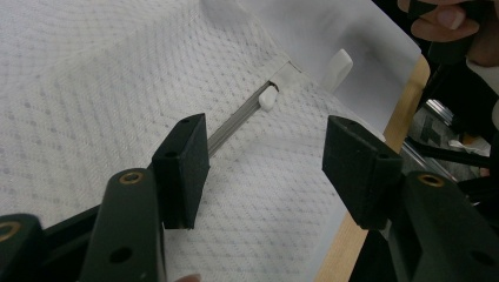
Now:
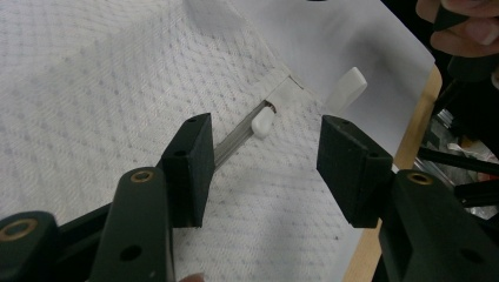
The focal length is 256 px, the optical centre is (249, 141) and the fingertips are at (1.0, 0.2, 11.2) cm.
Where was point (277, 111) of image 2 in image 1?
[280, 89]
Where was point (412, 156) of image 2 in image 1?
[401, 138]
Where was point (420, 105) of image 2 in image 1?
[409, 90]
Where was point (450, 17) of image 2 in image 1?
[421, 6]
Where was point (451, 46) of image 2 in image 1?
[428, 33]
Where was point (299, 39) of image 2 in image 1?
[297, 32]
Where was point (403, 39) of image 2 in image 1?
[391, 32]
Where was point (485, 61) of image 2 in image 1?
[457, 45]
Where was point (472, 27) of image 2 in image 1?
[442, 15]
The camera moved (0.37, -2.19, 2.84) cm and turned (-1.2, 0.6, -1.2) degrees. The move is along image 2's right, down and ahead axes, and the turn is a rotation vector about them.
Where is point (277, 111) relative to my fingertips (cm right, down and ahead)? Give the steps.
Same point in image 1: (280, 89)
Lens distortion: small
With the camera's turn undone = (280, 89) rotated by (1.2, -0.6, 1.2) degrees = (279, 84)
Parallax in y = 84 - 111 = -27 px
Pixels from centre = 84 - 141 = -57 px
Depth = (focal length * move down - pixels from centre * move ahead) / parallax = (256 * (-2.19) - (-57) * 2.84) / (-27) = (-560.64 - (-161.88)) / (-27) = -398.76 / (-27) = 14.8 cm
Right of the camera = (x - centre x) * depth / focal length = (277 - 249) * 14.8 / 256 = 1.6 cm
Down from the camera = (y - centre y) * depth / focal length = (111 - 141) * 14.8 / 256 = -1.7 cm
From the fingertips = (right, down, depth) - fingertips = (1.6, -1.7, 14.8) - (1.0, 0.2, 11.2) = (0.6, -1.9, 3.6) cm
Between the fingers? no
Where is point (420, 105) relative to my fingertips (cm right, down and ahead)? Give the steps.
Same point in image 1: (409, 90)
Lens distortion: small
With the camera's turn undone = (409, 90) rotated by (1.2, -0.6, 1.2) degrees = (407, 88)
Parallax in y = 88 - 105 = -17 px
Pixels from centre = 88 - 141 = -53 px
Depth = (focal length * move down - pixels from centre * move ahead) / parallax = (256 * (-2.19) - (-53) * 2.84) / (-17) = (-560.64 - (-150.52)) / (-17) = -410.12 / (-17) = 24.1 cm
Right of the camera ~ 16.3 cm
Down from the camera ~ -3.4 cm
From the fingertips = (right, down, depth) - fingertips = (16.3, -3.4, 24.1) - (1.0, 0.2, 11.2) = (15.3, -3.6, 12.9) cm
Between the fingers? no
